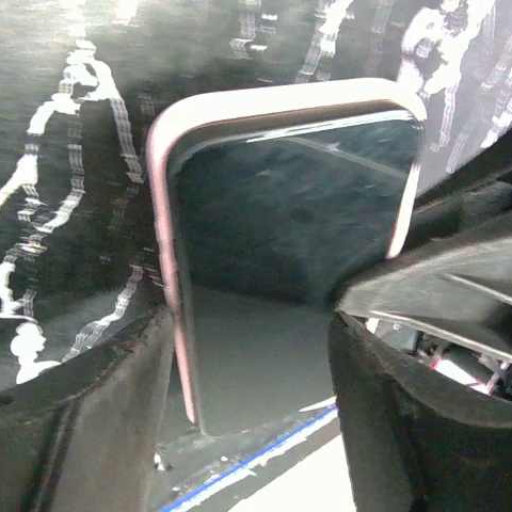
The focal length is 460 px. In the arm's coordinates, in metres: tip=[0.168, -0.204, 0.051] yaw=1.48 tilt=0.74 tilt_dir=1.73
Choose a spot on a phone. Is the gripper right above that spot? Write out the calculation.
Phone: pixel (284, 168)
Where the gripper would land: (245, 313)
Gap right in the image ~ 0.008 m
Gap up in the image ~ 0.052 m
Image right, in the arm's axes = (cos(yaw), sin(yaw)) = (cos(1.48), sin(1.48)) = (0.091, 0.996)
Image up, in the arm's axes = (-sin(yaw), cos(yaw)) = (-0.996, 0.091)
Move = gap right * image right + gap up * image up = 0.008 * (0.091, 0.996) + 0.052 * (-0.996, 0.091) = (-0.051, 0.013) m
Goal = tip + move = (0.168, -0.204) + (-0.051, 0.013) = (0.117, -0.191) m
Distance to move = sqrt((-0.051)**2 + 0.013**2) = 0.053 m
Lined up (within 0.02 m)? 0.053 >= 0.02, so no
